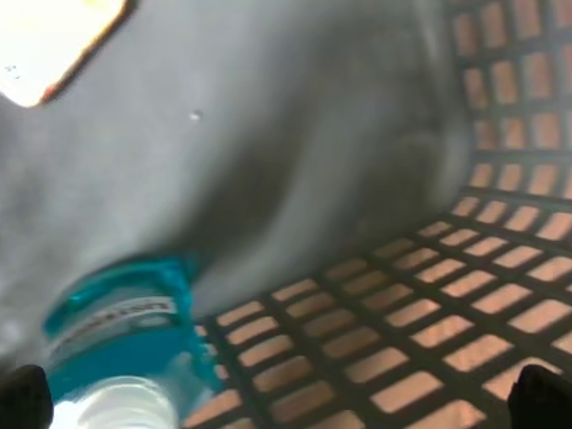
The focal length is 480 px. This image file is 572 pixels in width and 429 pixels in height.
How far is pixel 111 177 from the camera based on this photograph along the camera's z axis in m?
0.268

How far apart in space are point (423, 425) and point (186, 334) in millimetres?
92

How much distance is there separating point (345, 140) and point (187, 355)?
0.195 metres

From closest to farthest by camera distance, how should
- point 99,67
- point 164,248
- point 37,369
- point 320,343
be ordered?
1. point 37,369
2. point 320,343
3. point 99,67
4. point 164,248

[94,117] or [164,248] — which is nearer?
[94,117]

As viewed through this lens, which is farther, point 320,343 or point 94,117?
point 94,117

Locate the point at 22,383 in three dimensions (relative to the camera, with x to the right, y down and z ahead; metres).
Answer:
(-0.049, 0.031, 0.085)

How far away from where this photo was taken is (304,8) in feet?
0.966

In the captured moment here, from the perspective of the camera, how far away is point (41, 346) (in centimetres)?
26.6

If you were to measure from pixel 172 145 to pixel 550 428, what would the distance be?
9.42 inches

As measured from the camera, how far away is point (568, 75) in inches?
10.20

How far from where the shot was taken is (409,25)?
1.053ft

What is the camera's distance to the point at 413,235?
32.0cm

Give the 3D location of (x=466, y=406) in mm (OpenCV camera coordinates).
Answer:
(66, 70, 172)

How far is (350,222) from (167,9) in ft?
0.562

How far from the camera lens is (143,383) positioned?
0.146 meters

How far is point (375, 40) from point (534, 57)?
96 mm

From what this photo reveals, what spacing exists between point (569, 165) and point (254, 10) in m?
0.203

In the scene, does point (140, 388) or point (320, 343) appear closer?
point (140, 388)

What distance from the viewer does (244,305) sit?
286mm

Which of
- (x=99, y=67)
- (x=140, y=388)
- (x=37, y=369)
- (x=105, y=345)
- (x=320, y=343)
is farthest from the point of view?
(x=99, y=67)

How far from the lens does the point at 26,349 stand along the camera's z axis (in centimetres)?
26.3

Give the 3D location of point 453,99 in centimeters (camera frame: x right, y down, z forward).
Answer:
(11.5, -7.9, 33.2)
